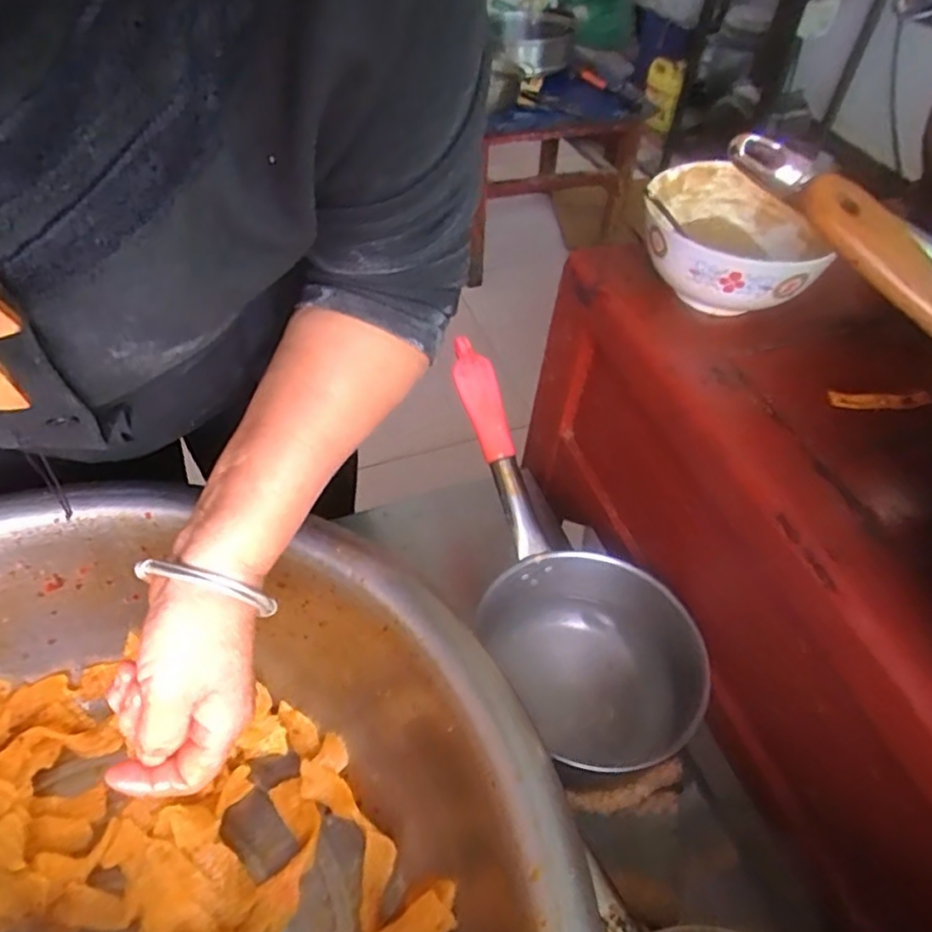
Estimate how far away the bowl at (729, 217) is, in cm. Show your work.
Endpoints: (663, 171), (779, 305)
True size: about 12.4 cm
Apparent size = sqrt((779 - 663)^2 + (305 - 171)^2) = 177 px
Focal length: about 670 px
Distance = focal length * true size / apparent size = 670 * 12.4 / 177 = 46.9 cm
